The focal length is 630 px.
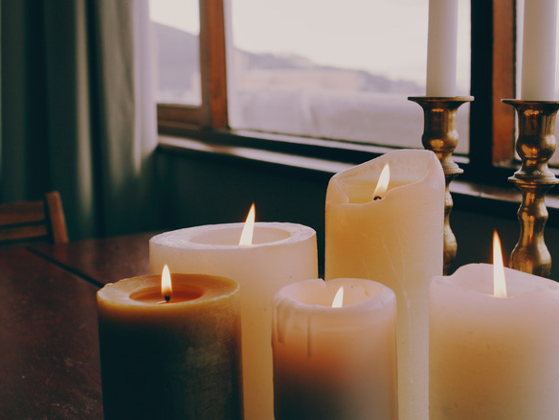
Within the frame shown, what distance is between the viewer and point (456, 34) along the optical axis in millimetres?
549

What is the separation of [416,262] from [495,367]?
9cm

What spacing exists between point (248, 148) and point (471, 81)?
3.01 feet

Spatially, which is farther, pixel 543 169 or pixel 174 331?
pixel 543 169

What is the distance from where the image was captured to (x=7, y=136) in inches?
77.8

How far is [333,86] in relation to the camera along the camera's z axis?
193cm

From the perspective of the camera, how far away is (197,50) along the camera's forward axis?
2273 mm

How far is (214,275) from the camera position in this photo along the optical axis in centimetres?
35

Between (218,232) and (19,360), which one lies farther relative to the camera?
(19,360)

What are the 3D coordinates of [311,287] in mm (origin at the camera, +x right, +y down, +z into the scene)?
(17, 41, 336)

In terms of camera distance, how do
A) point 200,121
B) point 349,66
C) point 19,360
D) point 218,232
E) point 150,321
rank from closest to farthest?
point 150,321, point 218,232, point 19,360, point 349,66, point 200,121

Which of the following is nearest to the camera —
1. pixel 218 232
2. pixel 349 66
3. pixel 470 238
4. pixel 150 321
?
pixel 150 321

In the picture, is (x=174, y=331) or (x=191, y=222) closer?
(x=174, y=331)

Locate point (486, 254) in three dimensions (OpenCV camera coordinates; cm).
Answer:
(35, 7, 105)

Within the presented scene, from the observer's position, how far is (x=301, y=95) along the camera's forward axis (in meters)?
2.04

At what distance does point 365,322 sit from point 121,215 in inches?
72.6

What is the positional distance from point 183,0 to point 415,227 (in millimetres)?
2237

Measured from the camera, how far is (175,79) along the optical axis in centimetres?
266

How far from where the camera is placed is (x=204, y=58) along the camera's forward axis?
6.90 feet

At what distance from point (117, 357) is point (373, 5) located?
1509mm

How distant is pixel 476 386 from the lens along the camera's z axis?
0.30m

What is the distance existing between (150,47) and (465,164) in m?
1.24

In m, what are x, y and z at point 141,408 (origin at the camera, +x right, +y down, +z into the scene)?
(-0.07, 0.10, 0.31)
